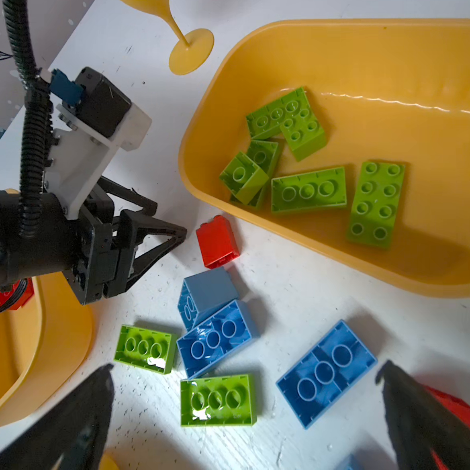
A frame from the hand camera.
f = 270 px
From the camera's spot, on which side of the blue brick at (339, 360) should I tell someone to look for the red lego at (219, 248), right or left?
left

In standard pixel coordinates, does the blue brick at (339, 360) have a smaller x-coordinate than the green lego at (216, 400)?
no

